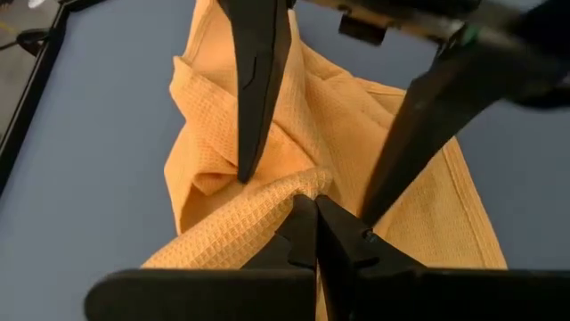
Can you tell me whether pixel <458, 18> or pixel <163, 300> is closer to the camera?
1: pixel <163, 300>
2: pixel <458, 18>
1
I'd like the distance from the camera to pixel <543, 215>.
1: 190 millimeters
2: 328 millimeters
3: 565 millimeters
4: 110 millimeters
1
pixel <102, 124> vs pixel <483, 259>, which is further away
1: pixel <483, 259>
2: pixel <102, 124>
2
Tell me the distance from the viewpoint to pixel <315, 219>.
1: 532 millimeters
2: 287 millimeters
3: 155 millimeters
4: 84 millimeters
4
